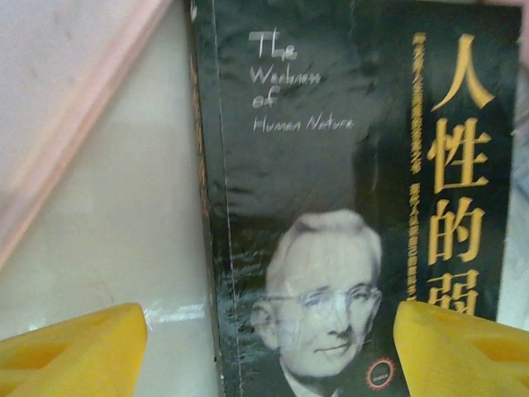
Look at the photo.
For the tool tip to get to the cover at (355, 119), move it 0.034 metres to the right, 0.044 metres up and 0.061 metres forward.
